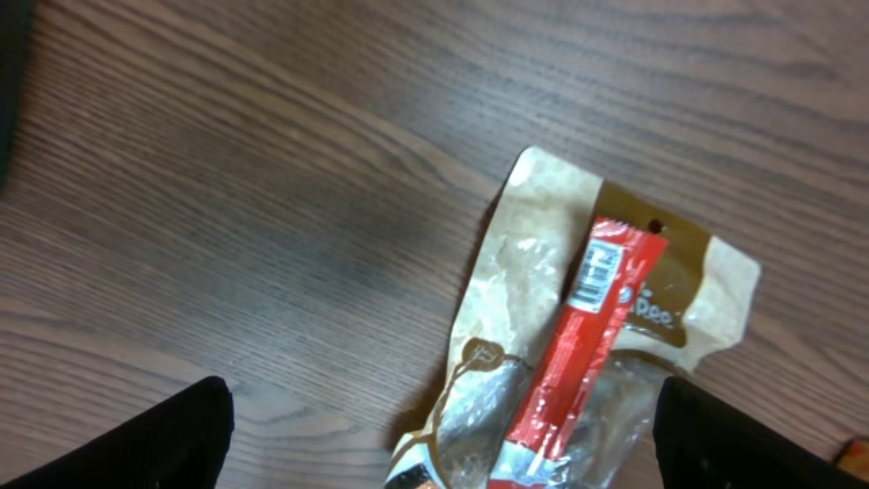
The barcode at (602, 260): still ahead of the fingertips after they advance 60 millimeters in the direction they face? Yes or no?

Yes.

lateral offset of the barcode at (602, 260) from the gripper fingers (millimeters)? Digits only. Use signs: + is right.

75

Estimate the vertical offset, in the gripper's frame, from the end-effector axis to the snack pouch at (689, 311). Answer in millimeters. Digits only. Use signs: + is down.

57

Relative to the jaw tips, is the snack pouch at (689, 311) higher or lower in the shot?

Higher.

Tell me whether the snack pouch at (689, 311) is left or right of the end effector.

right

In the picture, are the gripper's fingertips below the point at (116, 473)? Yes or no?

No.

